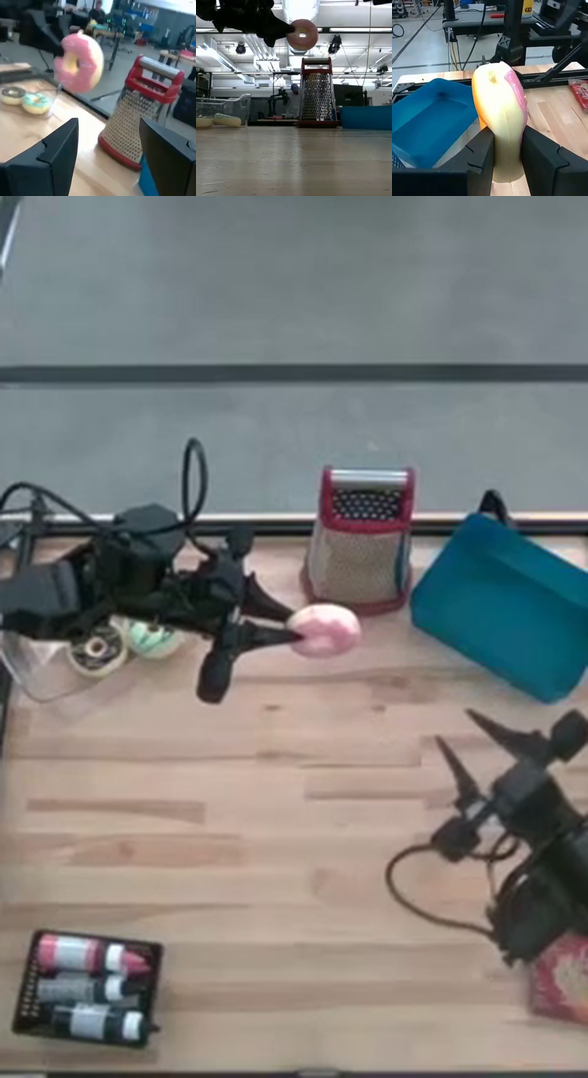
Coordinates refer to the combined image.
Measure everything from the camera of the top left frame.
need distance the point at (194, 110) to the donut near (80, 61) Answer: 2.85 m
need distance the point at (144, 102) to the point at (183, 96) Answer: 2.61 m
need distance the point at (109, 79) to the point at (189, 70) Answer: 1.71 m
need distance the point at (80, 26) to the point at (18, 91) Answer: 0.35 m
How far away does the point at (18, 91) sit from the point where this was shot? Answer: 0.58 m
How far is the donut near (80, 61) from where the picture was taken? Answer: 0.24 m
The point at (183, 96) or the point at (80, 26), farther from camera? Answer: the point at (183, 96)
